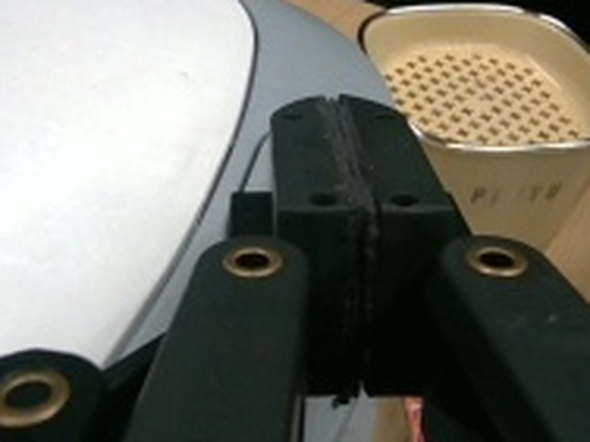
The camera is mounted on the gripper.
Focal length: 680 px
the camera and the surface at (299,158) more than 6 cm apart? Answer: Yes.
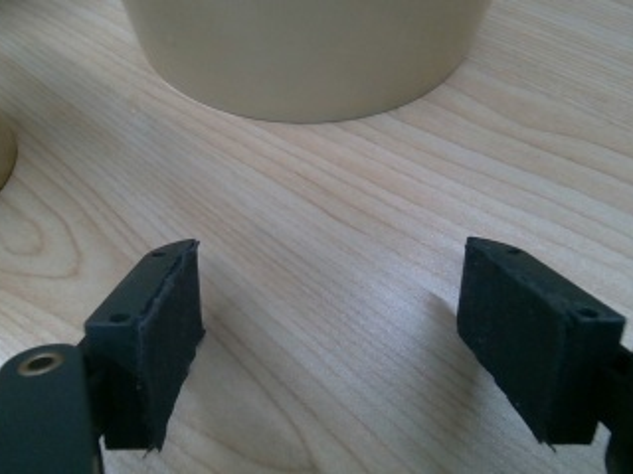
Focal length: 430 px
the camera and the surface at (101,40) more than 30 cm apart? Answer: No.
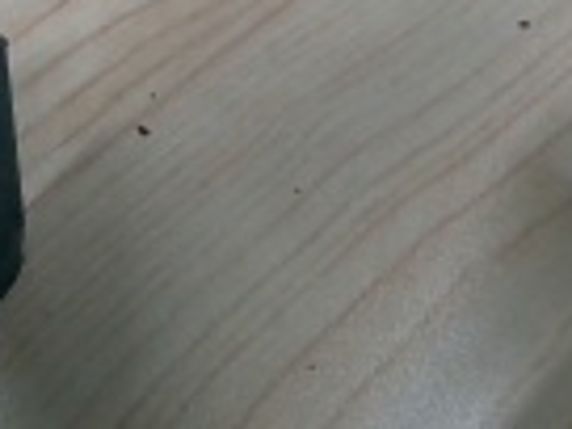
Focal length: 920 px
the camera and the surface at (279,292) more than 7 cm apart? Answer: Yes.
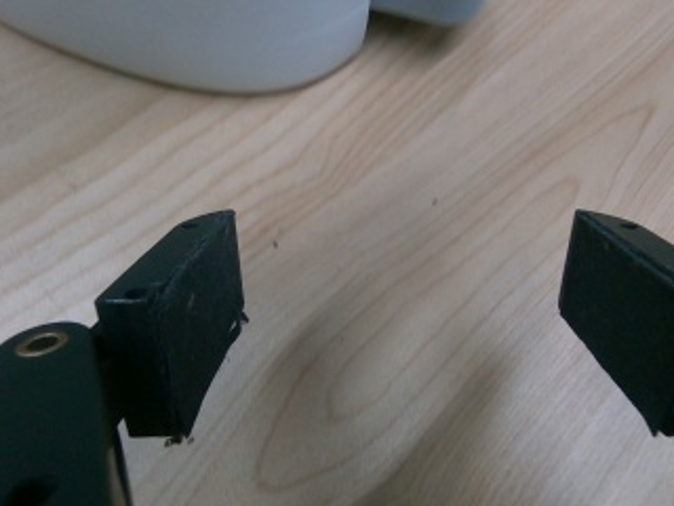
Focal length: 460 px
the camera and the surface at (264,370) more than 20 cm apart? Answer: No.
